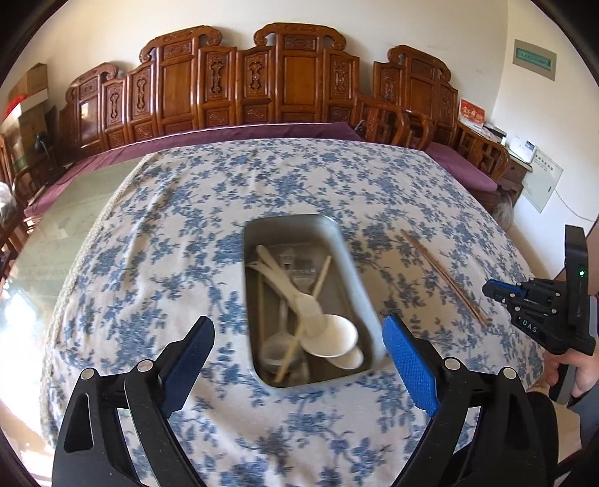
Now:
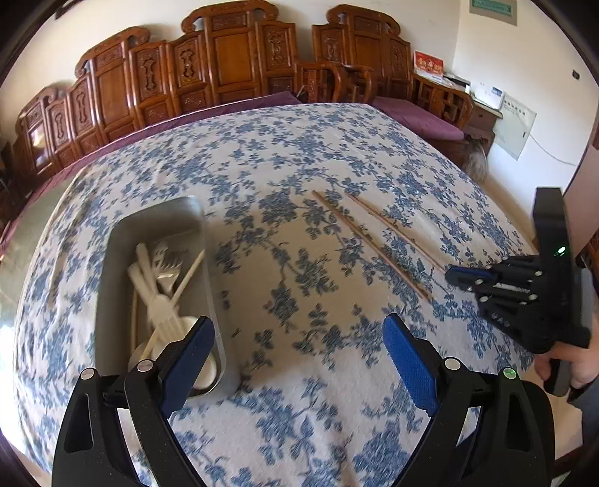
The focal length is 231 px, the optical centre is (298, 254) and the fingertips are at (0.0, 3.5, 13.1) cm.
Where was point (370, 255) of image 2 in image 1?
[443, 284]
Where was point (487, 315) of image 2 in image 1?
[519, 323]
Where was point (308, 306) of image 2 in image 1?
[409, 315]
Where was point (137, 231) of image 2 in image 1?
[260, 233]
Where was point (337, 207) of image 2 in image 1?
[418, 245]
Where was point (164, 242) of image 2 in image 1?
[290, 249]
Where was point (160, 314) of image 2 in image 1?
[309, 309]
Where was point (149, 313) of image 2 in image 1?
[294, 308]
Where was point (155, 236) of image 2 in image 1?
[273, 241]
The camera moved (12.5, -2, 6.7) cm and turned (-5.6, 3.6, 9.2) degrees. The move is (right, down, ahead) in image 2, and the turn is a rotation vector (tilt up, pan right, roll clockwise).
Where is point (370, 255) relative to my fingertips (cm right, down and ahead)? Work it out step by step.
In image 1: (443, 284)
Lens distortion: too large to triangulate
Depth by eye ≈ 25.2 cm
Right of the camera ≈ 8.1 cm
Down from the camera ≈ 0.1 cm
Offset = (right, down, depth) - fingertips = (8.1, 0.1, 25.2) - (0.0, 3.5, 13.1) = (8.1, -3.4, 12.1) cm
Is that point where the fingertips would close? no
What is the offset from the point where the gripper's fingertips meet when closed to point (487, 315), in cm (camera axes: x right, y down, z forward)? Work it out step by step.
In image 1: (519, 323)
Lens distortion: too large to triangulate
Depth by eye ≈ 14.2 cm
Right of the camera ≈ 16.0 cm
Down from the camera ≈ 5.2 cm
Offset = (right, down, depth) - fingertips = (16.0, 5.2, 14.2) - (0.0, 3.5, 13.1) = (16.0, 1.7, 1.1) cm
Is that point where the fingertips would close? no
